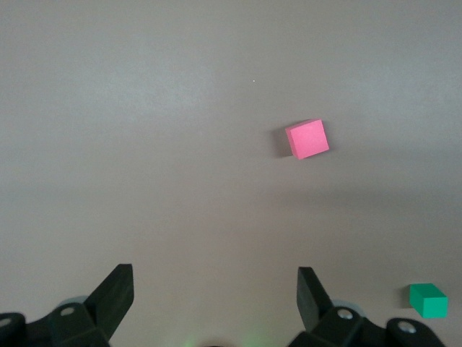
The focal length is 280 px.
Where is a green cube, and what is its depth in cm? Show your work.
Location: (427, 299)
Edges: (428, 283), (428, 317)
Apparent size = 317 − 283 = 34 px
Physical size ≈ 7.1 cm
Depth = focal length × physical size / apparent size = 280 × 7.1 / 34 = 58.5 cm
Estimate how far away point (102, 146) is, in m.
0.59
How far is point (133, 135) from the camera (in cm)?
58.5
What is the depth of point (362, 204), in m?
0.60
